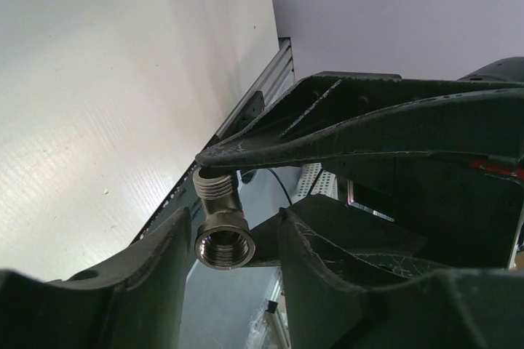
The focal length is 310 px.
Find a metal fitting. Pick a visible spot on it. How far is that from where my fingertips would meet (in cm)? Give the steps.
Where the fingertips would meet: at (234, 213), depth ≈ 14.9 cm
Metal fitting: at (223, 243), depth ≈ 13.6 cm
Forward = object depth − fingertip depth = 13.6 − 14.9 = -1.3 cm
Right of the fingertips ≈ -0.4 cm
Down from the fingertips ≈ 1.2 cm
Distance = √(forward² + right² + down²) = √((-1.3)² + (-0.4)² + 1.2²) = 1.8 cm
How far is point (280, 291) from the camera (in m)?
0.888
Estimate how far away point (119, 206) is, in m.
0.328
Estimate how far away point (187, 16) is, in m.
0.390
